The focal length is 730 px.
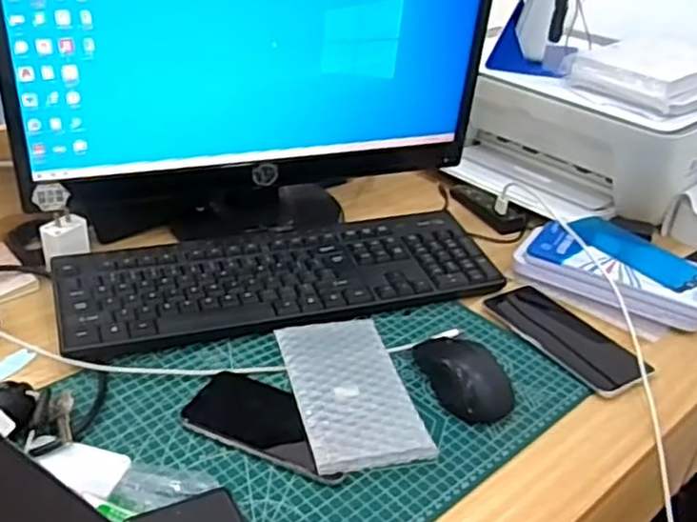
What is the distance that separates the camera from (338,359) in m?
0.621

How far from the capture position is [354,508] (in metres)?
0.514

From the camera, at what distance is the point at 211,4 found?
2.274ft

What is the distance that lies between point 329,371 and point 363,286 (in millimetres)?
133

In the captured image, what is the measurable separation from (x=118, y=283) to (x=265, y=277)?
5.39 inches

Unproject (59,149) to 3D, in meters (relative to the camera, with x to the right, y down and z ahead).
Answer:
(-0.279, -0.108, 0.701)

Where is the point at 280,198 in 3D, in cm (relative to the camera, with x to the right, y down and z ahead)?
(-8.4, -7.7, 89.3)

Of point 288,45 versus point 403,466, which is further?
point 288,45

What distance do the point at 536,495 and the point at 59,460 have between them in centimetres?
34.4

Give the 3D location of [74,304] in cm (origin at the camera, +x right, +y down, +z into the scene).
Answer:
(-24.2, 3.8, 64.2)

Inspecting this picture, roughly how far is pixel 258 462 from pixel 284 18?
1.404ft

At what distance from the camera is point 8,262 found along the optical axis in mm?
736

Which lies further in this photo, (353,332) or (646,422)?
(353,332)

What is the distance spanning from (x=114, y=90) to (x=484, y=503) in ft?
1.624

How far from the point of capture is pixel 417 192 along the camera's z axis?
937 mm

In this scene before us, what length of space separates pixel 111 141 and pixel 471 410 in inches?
16.94

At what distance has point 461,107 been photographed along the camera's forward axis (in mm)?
855

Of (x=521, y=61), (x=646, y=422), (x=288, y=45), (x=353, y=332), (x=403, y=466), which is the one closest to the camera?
(x=403, y=466)

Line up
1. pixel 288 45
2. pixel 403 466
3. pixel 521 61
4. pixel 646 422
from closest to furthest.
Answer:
pixel 403 466
pixel 646 422
pixel 288 45
pixel 521 61

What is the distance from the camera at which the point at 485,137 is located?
1.076m

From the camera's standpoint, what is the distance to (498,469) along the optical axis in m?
0.556

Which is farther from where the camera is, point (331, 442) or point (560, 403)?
point (560, 403)

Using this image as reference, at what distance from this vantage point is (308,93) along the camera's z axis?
0.769 metres
